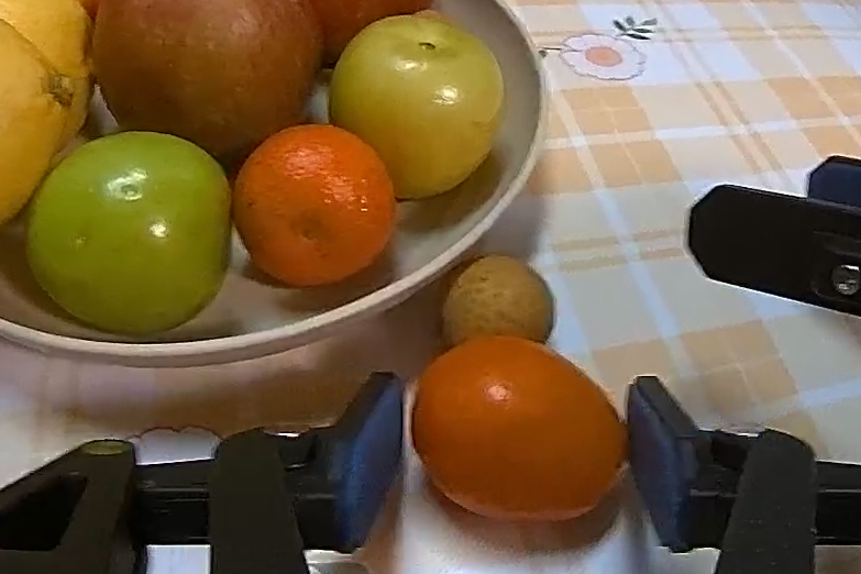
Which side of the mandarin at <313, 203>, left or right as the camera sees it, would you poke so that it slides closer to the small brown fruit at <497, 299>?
left

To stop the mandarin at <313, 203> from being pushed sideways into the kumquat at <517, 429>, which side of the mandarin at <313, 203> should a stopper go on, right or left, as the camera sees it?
right

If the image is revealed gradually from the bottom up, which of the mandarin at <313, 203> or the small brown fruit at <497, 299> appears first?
the small brown fruit

